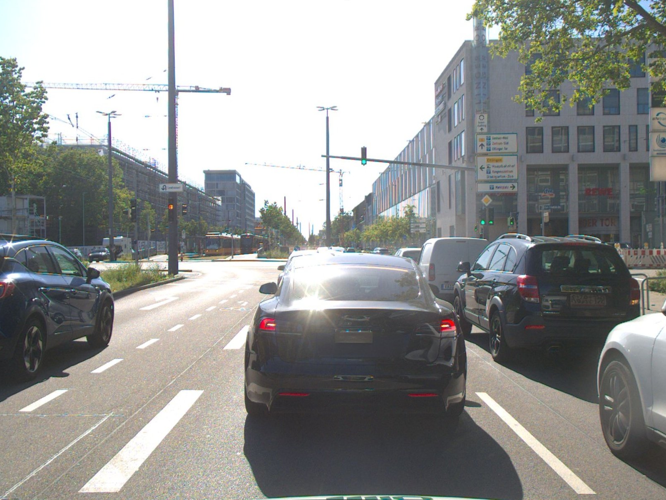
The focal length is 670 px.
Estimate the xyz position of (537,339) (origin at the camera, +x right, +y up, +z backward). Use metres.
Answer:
(2.57, -1.07, -8.42)

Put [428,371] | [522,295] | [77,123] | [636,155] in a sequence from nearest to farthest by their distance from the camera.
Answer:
1. [428,371]
2. [522,295]
3. [77,123]
4. [636,155]

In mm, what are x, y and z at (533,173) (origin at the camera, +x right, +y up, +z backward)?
(21075, 7705, -70410)

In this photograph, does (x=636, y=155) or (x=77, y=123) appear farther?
(x=636, y=155)

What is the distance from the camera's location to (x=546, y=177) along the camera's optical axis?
231 ft

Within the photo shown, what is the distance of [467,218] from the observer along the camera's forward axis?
2661 inches

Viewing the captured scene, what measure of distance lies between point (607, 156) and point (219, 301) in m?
57.9

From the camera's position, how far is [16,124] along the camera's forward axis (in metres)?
17.6

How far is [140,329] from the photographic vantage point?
1235 centimetres

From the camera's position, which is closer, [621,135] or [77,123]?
[77,123]

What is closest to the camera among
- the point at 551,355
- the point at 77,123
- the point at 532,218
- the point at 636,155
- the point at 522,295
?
the point at 522,295

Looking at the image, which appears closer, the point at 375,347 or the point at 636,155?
the point at 375,347

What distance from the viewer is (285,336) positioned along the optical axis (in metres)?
5.39

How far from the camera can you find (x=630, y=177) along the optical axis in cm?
7010

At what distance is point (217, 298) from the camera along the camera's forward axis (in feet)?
64.4

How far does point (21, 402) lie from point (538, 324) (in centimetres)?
593

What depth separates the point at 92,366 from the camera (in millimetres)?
8594

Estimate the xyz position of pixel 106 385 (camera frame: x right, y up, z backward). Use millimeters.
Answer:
(-2482, -1411, -7414)

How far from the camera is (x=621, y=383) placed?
5145mm

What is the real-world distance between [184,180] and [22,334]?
2597 centimetres

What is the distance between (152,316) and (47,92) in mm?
7090

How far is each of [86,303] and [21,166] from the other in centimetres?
946

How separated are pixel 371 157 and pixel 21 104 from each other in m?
18.9
